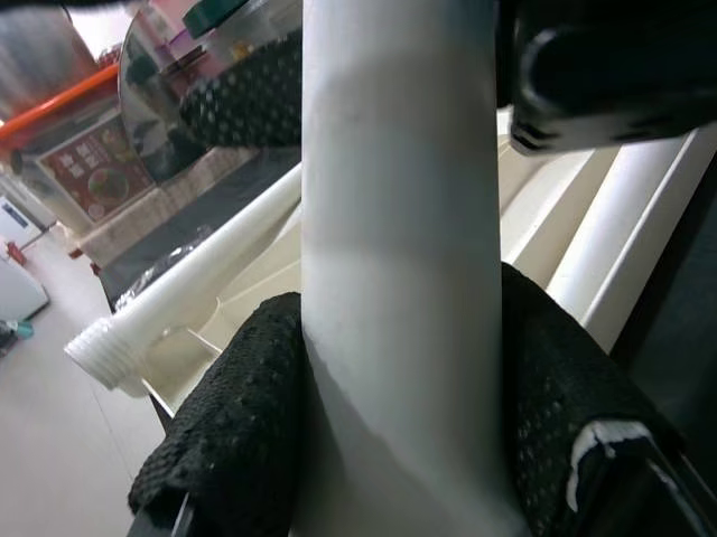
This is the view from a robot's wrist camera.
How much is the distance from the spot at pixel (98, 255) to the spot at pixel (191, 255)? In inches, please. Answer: ~31.3 in
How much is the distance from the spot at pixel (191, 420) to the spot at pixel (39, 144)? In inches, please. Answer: ~46.0 in
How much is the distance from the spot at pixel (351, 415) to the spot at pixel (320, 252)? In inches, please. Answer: ~1.0 in
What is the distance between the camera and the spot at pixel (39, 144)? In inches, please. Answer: Close to 38.1 in.
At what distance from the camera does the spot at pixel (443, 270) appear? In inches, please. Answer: About 2.7 in from the camera.
